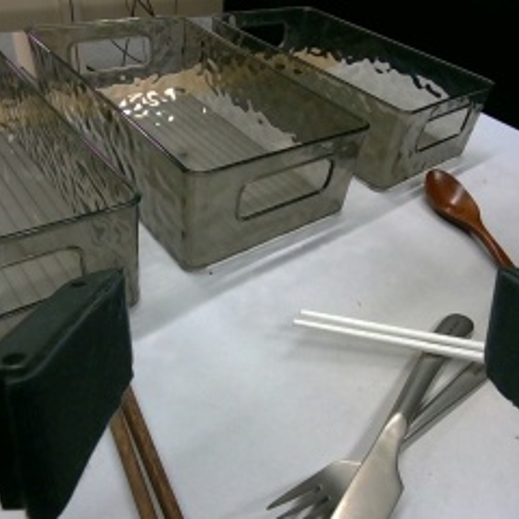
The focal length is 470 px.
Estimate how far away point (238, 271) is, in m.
0.315
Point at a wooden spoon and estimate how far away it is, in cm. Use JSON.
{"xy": [448, 200], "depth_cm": 39.3}
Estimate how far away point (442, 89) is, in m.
0.488
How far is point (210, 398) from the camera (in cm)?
24.0
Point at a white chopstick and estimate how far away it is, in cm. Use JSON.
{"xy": [446, 351], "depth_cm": 27.9}
